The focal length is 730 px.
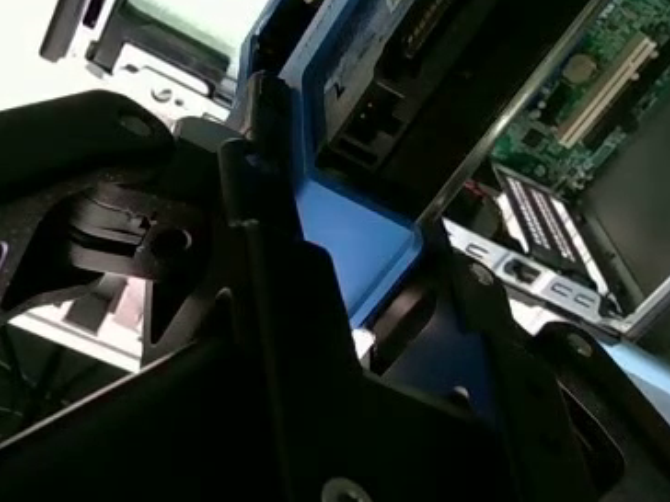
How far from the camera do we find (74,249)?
103 mm

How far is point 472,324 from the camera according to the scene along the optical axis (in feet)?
0.378

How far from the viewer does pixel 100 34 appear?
31.1 centimetres

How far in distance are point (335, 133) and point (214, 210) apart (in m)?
0.034

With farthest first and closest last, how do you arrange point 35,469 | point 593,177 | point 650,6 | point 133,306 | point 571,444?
point 133,306
point 593,177
point 650,6
point 571,444
point 35,469

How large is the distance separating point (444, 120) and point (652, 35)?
40.4 cm

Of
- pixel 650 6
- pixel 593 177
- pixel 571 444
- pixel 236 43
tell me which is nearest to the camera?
pixel 571 444

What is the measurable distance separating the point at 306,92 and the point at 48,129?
6.8 cm

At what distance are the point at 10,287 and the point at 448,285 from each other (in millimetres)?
69

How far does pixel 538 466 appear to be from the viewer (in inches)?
3.43

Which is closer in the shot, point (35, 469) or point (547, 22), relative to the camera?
point (35, 469)

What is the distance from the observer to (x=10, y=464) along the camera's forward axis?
62mm

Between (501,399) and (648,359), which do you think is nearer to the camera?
(501,399)

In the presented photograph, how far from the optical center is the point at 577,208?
53.2cm

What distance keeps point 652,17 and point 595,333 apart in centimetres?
20.5

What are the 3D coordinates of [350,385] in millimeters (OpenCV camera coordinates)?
(2, 15, 82)

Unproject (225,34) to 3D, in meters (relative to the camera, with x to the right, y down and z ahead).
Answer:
(-0.050, -0.098, 0.323)

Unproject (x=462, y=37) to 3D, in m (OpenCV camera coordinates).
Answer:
(0.022, -0.036, 0.123)

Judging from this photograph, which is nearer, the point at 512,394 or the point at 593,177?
the point at 512,394

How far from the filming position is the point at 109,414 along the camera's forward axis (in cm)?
7.1

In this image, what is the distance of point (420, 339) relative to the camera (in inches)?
4.88

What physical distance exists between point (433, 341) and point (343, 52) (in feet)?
0.205

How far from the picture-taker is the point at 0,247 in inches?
3.44
